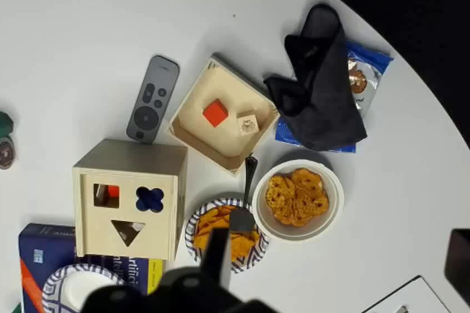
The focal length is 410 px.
For a 3 centimeters opening, is the slim grey plastic-looking remote narrow enough? Write 1 for yes and 0 for no.
Answer:
0
What's the physical length of the slim grey plastic-looking remote in centimetres?
Answer:
14.1 centimeters
Say the depth of the slim grey plastic-looking remote. (Unit: centimetres)
Answer:
64.4 centimeters
If I'm looking through this camera, how far away is the square pale-wood tray in centimetres?
Answer:
64.9 centimeters
